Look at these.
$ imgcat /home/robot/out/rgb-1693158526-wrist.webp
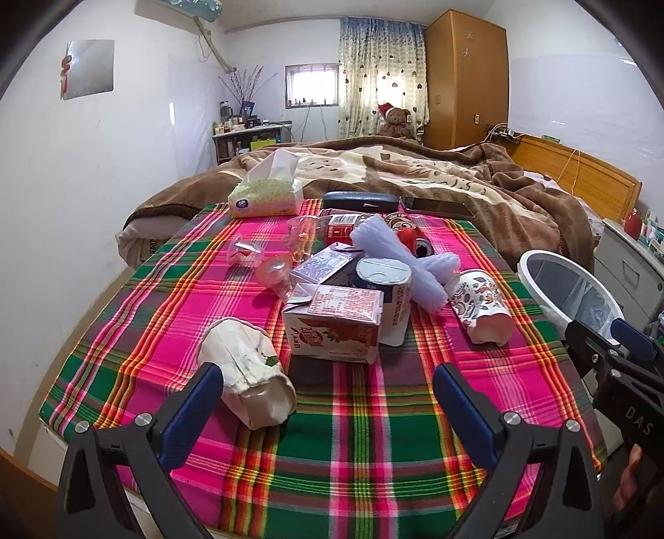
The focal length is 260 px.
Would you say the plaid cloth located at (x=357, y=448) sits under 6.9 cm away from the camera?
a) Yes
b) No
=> b
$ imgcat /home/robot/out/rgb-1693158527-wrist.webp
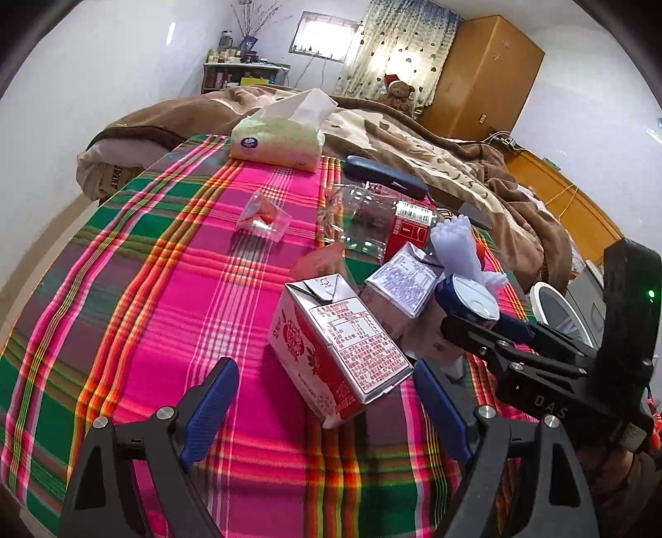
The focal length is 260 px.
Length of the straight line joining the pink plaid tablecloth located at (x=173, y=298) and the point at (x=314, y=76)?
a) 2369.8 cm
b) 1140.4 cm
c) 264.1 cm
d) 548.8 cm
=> c
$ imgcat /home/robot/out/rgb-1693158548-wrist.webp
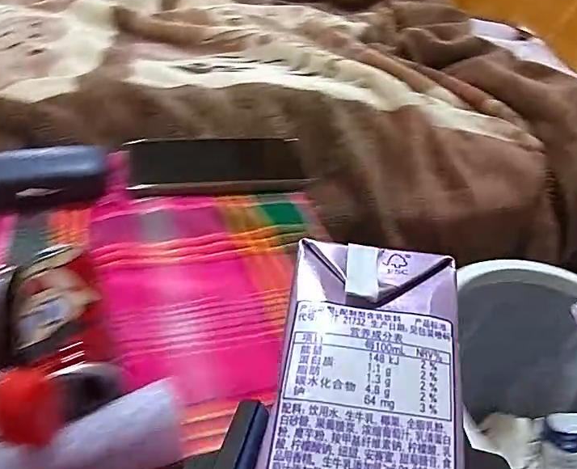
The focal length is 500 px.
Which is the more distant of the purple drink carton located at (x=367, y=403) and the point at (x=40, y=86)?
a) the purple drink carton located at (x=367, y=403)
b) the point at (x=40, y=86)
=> b
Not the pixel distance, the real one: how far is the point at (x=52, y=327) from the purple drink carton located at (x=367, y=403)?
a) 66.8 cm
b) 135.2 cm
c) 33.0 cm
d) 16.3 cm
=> d
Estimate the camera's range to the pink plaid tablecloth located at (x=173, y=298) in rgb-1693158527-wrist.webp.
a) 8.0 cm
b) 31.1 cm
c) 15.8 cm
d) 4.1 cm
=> c
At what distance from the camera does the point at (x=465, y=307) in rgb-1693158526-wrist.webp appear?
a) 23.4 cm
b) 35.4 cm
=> a
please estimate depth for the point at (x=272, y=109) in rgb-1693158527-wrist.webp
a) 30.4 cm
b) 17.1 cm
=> a
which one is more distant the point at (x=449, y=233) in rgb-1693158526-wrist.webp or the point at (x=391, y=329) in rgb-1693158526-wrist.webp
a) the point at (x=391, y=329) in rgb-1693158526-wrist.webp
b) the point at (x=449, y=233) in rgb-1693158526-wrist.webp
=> b
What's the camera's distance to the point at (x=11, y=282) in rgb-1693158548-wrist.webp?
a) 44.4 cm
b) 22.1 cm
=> b
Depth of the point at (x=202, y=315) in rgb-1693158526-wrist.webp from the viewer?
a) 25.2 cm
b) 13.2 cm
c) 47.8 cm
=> a
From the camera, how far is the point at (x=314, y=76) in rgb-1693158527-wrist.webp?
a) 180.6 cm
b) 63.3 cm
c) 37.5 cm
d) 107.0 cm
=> a
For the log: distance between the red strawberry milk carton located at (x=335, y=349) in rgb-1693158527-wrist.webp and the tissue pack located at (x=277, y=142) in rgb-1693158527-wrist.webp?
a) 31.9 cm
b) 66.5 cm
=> a
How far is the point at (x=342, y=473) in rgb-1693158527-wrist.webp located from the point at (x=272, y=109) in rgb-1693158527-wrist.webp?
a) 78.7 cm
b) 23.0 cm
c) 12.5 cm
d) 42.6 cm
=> d
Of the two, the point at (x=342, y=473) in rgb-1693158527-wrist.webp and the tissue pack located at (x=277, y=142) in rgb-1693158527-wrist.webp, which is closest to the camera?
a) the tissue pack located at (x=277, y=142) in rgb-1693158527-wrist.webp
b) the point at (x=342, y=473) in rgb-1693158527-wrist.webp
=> b
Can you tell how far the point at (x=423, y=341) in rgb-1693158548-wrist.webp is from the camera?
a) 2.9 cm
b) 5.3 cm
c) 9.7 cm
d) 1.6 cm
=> c
